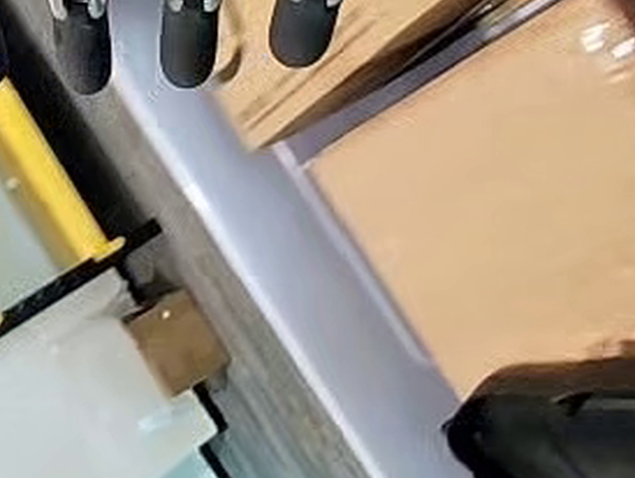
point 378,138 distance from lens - 47.0 cm
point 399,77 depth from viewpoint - 46.0 cm
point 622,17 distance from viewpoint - 33.9 cm
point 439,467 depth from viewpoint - 56.6 cm
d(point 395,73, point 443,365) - 21.4 cm
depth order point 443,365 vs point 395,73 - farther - Point 443,365
